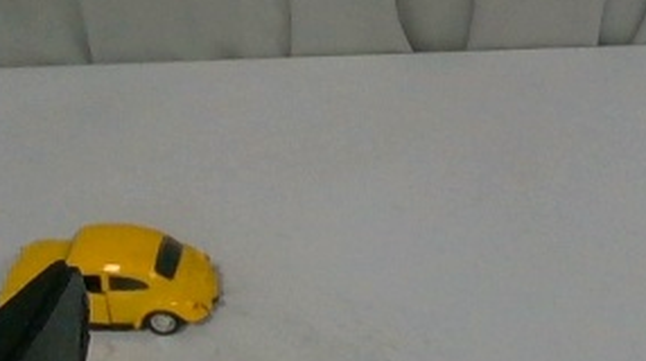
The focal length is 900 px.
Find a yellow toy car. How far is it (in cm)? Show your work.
Location: (147, 280)
Endpoints: (106, 327), (116, 223)
Size in the image = √((116 - 106)² + (327 - 223)²) = 104 px
Real size ≈ 4.6 cm
Depth = focal length × real size / size in the image = 900 × 4.6 / 104 = 39.8 cm
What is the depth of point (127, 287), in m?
0.390
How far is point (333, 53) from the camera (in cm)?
62.6
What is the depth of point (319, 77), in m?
0.624
